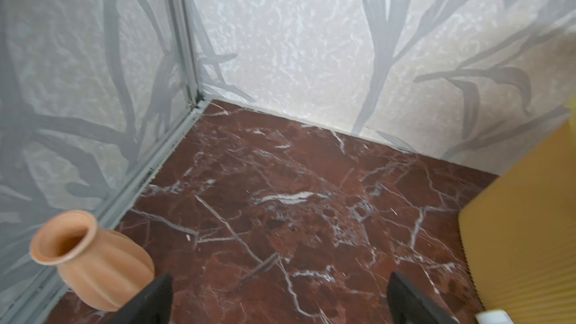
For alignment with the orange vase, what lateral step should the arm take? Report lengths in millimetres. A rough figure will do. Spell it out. One hundred forty-three millimetres to the left
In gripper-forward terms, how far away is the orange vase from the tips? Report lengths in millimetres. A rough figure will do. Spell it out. Sixty-five millimetres
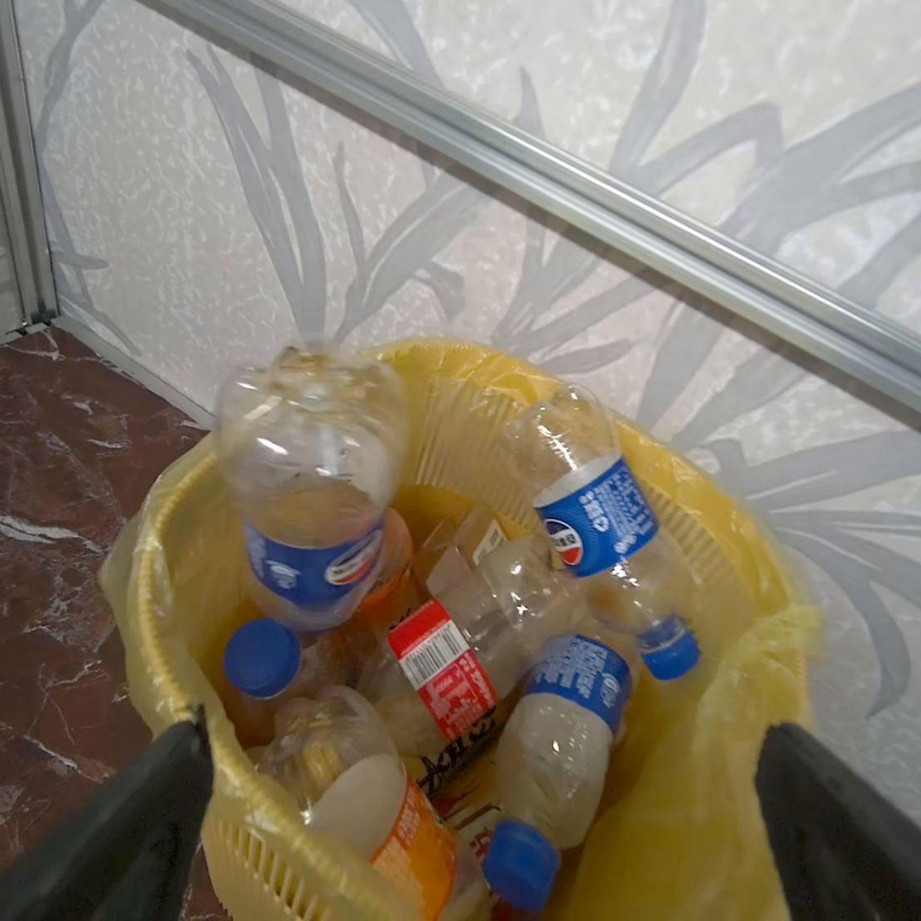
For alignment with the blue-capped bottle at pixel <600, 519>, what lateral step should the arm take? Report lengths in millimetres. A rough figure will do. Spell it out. Sixty-five millimetres to the right
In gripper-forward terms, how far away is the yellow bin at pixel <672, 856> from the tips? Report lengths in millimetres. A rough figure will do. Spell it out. Sixty-three millimetres
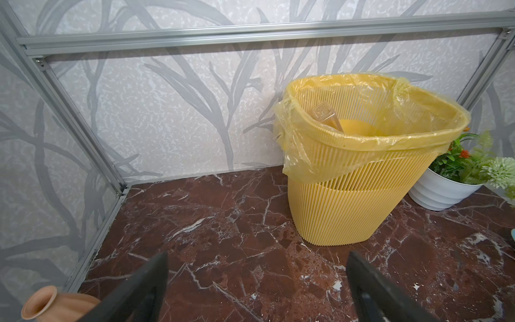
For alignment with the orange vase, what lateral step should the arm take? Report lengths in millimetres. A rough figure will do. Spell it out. Two hundred ninety-five millimetres to the left
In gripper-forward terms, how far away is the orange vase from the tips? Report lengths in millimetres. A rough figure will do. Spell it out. Eighty-six millimetres
